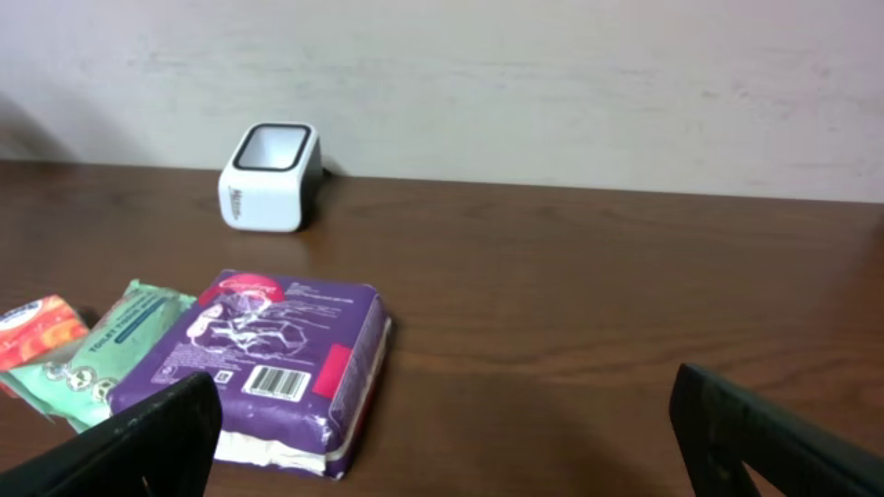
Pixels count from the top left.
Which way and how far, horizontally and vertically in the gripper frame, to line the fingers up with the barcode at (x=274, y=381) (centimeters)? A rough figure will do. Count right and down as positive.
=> (-9, 9)
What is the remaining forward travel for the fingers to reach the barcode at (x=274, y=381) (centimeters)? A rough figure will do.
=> 11
